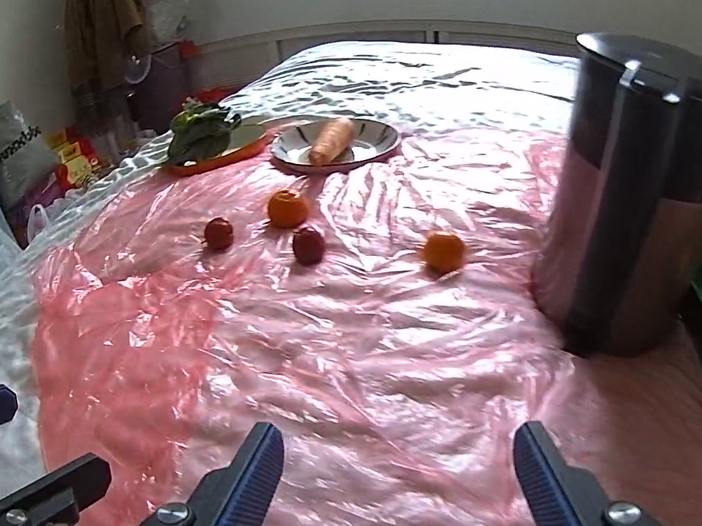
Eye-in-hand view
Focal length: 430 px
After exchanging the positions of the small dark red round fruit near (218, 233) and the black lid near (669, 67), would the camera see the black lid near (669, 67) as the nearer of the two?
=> No.
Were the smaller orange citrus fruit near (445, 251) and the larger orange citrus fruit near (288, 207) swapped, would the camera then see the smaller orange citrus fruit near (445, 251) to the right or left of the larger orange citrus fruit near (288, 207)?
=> Left.
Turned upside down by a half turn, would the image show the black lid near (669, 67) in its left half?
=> Yes.
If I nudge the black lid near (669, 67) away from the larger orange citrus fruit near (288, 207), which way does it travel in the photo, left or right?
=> Right.
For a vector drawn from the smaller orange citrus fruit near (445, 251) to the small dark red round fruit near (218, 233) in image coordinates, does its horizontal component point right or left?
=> Left.
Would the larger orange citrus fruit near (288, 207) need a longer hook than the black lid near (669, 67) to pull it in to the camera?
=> Yes.
